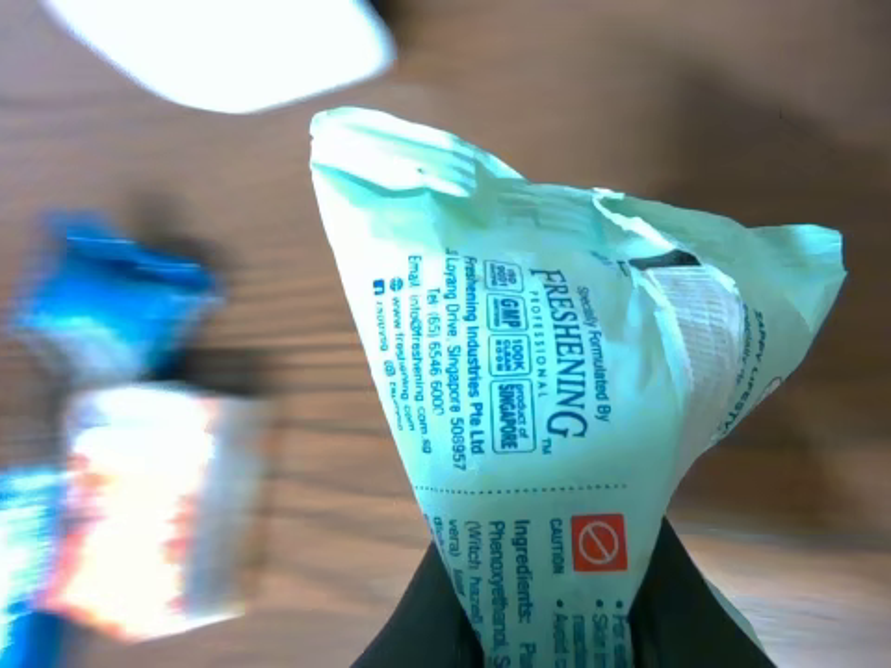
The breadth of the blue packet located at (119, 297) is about 0.051 m.
